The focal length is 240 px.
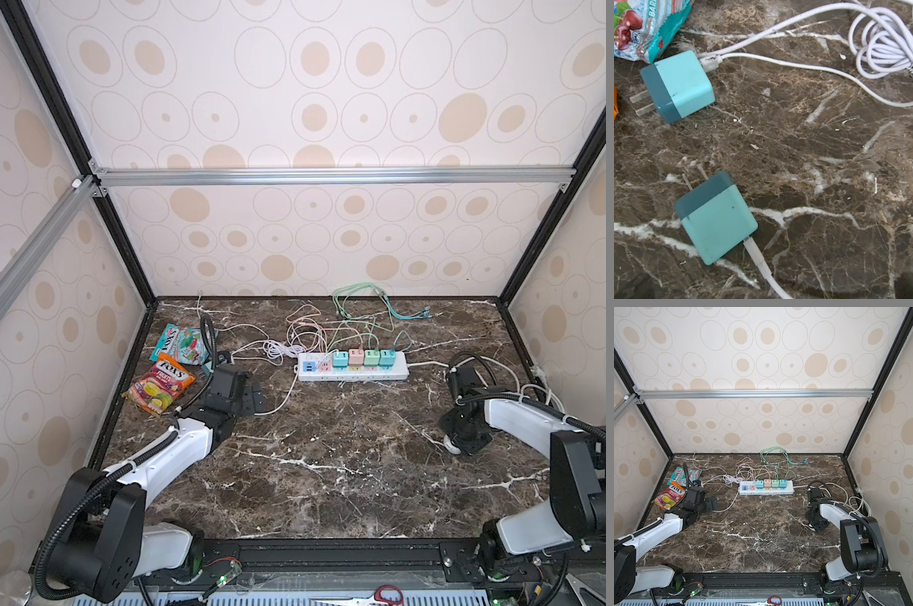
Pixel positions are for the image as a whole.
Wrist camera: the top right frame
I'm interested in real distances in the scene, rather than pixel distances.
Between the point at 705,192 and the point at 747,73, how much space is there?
112 mm

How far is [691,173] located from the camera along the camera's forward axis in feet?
0.65

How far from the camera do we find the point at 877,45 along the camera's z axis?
222 millimetres

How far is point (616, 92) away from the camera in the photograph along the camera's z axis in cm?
21.2

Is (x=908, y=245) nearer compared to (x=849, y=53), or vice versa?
(x=908, y=245)

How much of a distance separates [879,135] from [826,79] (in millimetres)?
68

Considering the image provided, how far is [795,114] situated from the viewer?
213mm

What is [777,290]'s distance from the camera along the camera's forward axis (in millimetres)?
159

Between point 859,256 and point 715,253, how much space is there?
0.10 meters

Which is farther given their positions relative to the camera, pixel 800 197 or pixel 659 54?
pixel 659 54

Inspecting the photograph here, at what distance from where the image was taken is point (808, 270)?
0.576 feet

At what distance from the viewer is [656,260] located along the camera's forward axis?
0.583 ft

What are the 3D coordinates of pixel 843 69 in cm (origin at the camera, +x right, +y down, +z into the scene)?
(7.7, -7.1, 22.9)

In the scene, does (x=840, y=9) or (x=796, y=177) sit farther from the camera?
(x=840, y=9)

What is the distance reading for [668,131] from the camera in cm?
20.7

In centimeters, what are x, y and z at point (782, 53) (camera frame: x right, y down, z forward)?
(1.9, -8.6, 23.4)

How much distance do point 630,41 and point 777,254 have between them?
20.4 cm
